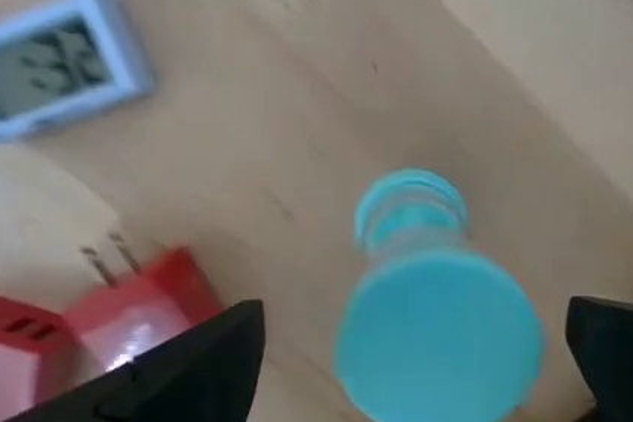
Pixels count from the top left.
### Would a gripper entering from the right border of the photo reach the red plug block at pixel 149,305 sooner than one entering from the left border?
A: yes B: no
B: no

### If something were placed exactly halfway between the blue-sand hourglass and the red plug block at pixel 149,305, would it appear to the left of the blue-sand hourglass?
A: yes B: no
A: yes

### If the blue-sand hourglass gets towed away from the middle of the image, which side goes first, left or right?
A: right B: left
A: right

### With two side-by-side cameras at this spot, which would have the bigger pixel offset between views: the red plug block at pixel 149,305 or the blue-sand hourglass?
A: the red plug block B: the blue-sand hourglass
B: the blue-sand hourglass

